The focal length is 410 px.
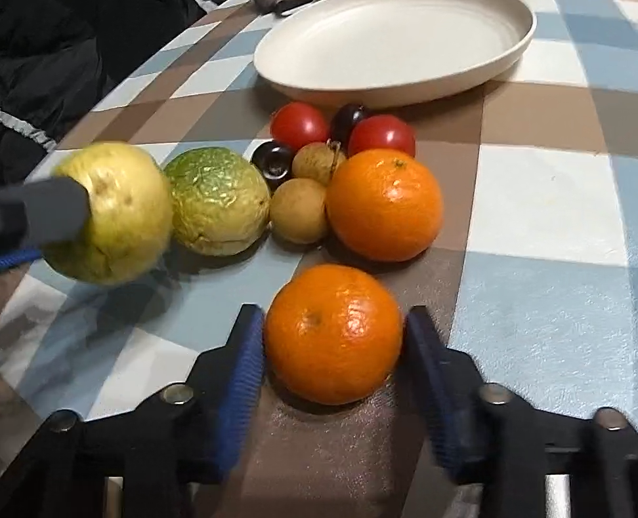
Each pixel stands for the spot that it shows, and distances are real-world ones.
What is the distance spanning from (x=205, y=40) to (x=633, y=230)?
482 millimetres

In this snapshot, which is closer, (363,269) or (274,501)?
(274,501)

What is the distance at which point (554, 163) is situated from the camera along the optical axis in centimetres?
17.1

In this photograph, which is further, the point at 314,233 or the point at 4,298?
the point at 4,298

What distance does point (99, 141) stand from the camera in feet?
1.105

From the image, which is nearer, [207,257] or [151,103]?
[207,257]

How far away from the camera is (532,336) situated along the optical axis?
0.423 feet

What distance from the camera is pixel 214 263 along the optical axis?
0.630ft

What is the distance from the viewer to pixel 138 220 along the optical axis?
0.403 feet

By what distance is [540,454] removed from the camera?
6.0 cm

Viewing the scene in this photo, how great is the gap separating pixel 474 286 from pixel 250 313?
85mm

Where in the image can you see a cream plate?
[511, 43]

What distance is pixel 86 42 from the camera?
0.616 meters

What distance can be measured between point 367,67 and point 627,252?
0.706 feet

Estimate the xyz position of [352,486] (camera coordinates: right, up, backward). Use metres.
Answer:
(0.010, -0.075, -0.117)

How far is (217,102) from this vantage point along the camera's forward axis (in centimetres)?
30.5

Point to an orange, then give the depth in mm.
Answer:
(334,335), 113 mm

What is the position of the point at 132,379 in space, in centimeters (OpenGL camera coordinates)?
(-8.4, -5.6, -16.3)

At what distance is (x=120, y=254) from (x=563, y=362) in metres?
0.156
